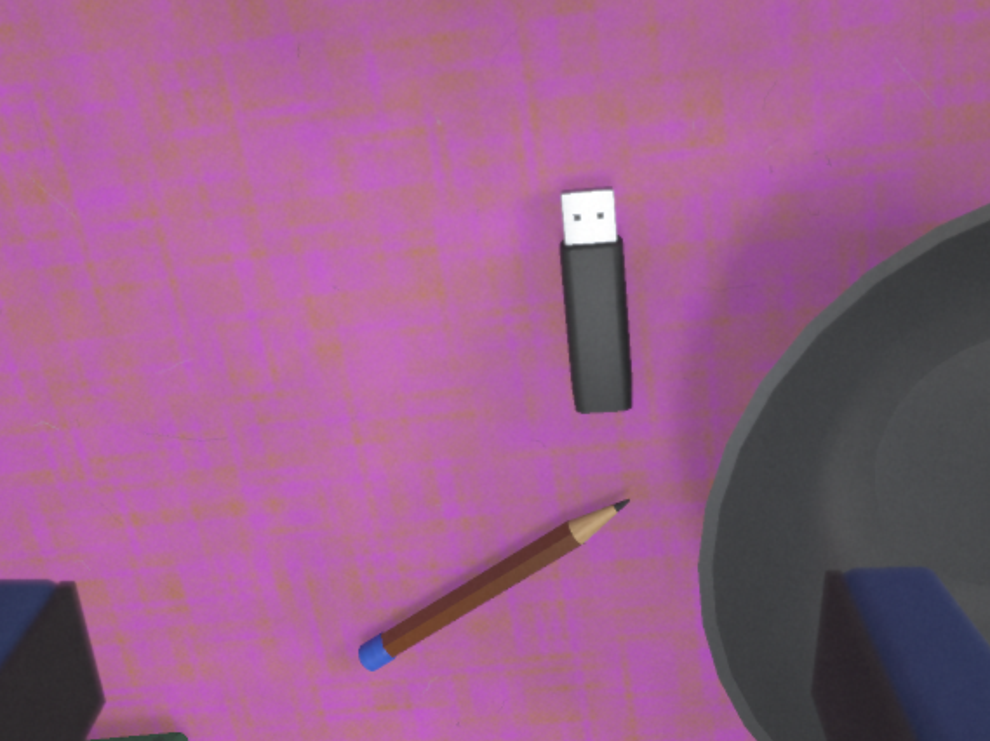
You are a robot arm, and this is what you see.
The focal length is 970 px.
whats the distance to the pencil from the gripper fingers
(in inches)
I'd put it at 6 inches.
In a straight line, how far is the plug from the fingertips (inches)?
Around 5 inches, I'd say.
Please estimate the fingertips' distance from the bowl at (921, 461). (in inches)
roughly 7 inches
